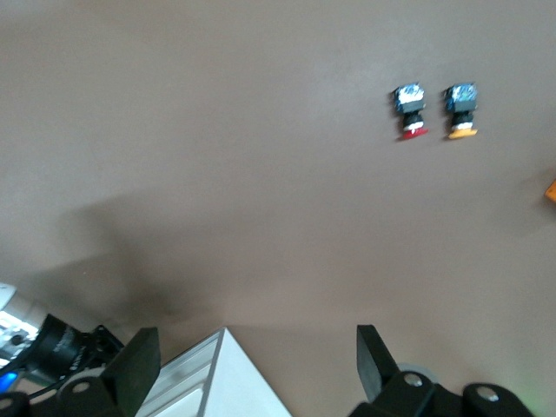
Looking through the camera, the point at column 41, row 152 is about 52.9 centimeters away.
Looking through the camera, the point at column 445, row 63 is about 51.8 centimeters away.
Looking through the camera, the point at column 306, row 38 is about 50.8 centimeters away.
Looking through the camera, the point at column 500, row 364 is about 61.0 centimeters away.
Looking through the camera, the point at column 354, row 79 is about 52.0 centimeters away.
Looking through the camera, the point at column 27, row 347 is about 39.2 centimeters away.
